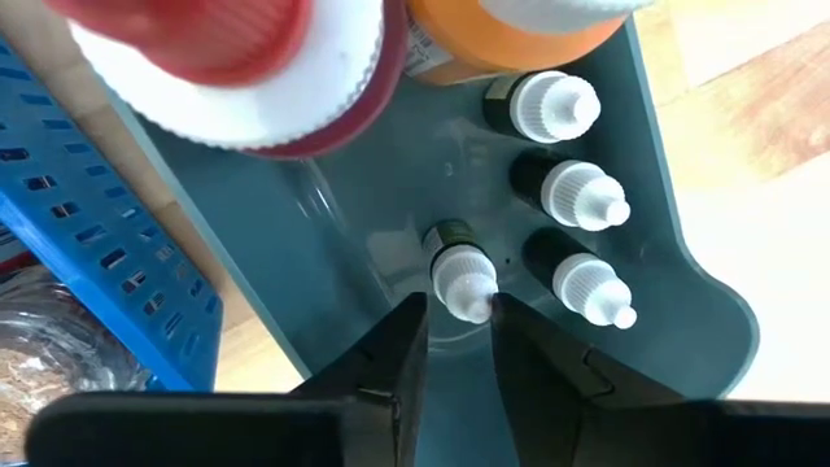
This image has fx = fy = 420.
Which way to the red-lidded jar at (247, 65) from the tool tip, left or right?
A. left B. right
A
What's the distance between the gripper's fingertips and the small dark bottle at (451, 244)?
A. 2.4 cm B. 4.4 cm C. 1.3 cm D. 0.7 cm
A
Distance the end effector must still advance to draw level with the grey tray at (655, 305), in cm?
1.6 cm
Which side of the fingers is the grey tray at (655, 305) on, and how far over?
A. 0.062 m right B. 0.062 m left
A
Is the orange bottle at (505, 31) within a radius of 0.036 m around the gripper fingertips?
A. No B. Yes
A
